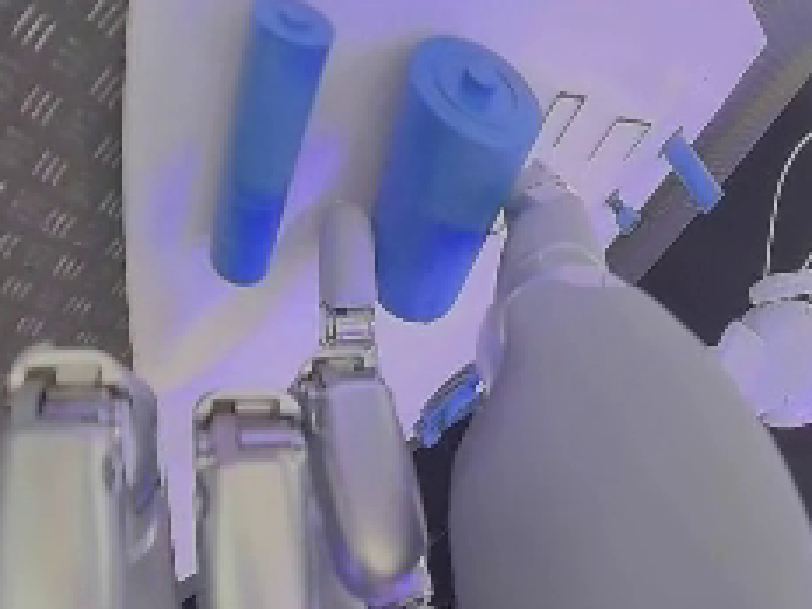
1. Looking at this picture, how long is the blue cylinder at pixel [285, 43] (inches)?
2.0 in
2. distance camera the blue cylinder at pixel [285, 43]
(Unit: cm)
6.8 cm
